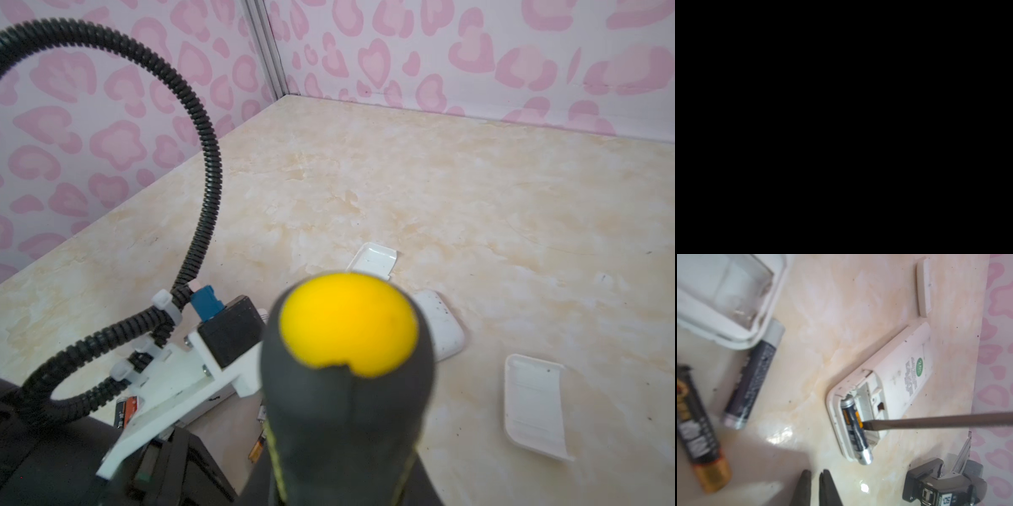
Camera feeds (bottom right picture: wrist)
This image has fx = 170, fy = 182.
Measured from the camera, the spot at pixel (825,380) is 3.9 inches away.
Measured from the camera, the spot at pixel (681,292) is 1.4 inches away.
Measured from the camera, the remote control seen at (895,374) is 5.1 inches away.
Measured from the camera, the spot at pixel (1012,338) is 20.7 inches away.
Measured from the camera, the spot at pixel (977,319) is 18.0 inches away.
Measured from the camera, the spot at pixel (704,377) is 2.1 inches away.
